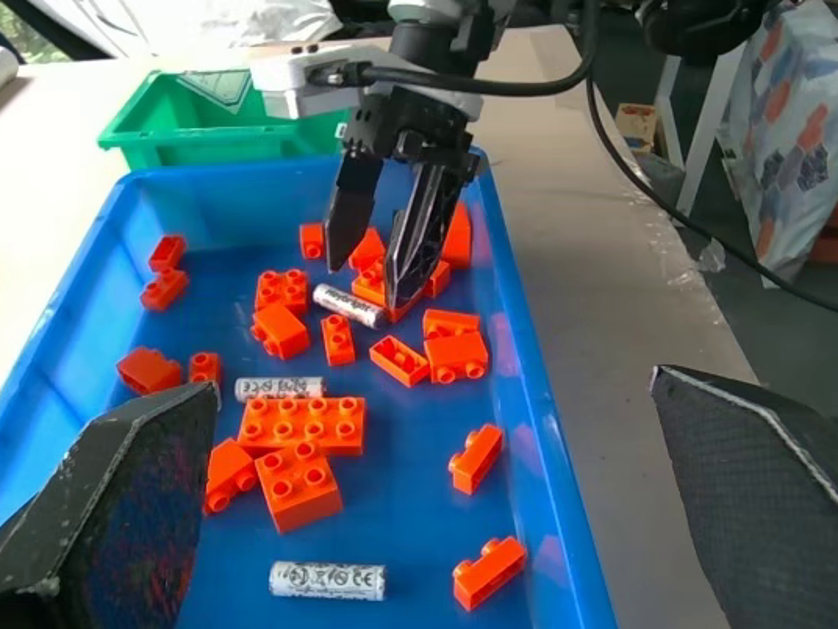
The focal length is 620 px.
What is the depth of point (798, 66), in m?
1.208
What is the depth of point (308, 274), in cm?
37.3
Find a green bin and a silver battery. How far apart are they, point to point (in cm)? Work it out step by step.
Green bin: pixel (189, 116), depth ≈ 46.4 cm
Silver battery: pixel (291, 578), depth ≈ 23.6 cm
Difference in the image plane ≈ 29.6 cm
Depth difference = 46.4 − 23.6 = 22.8 cm
Distance = √(difference in the image plane² + depth difference²) = √(29.6² + 22.8²) = 37.4 cm
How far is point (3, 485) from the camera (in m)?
0.240
